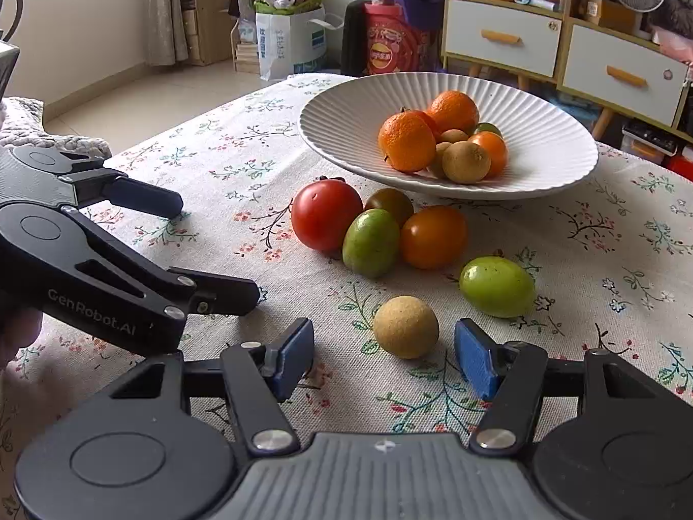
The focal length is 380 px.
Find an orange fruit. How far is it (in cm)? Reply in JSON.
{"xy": [432, 237], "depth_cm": 17.8}
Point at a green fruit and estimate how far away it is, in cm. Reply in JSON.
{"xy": [371, 242], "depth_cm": 17.1}
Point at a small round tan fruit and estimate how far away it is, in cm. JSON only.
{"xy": [406, 327], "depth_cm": 14.0}
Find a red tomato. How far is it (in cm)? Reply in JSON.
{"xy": [326, 215], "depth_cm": 18.3}
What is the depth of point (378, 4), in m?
1.168
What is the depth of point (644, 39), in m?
0.732
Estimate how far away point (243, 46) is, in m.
1.527
